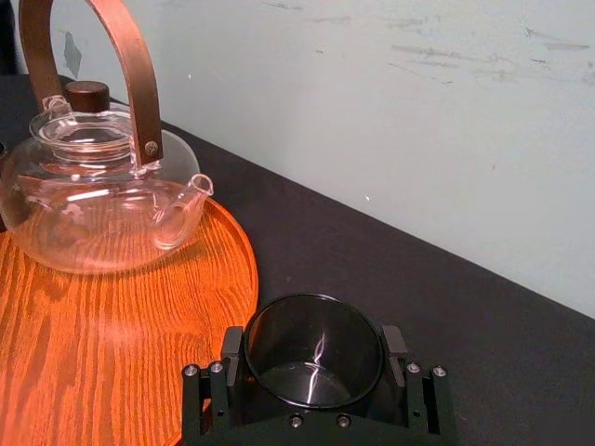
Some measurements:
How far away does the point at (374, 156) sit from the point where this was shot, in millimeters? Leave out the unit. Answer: 371
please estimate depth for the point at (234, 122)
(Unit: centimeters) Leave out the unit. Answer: 47.6
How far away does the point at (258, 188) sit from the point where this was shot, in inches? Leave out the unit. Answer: 16.7
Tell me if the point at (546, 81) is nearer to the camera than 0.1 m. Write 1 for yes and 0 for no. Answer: 0
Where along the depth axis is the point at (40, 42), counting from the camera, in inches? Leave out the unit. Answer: 10.5
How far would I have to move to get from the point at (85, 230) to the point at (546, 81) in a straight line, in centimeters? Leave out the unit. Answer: 34.2
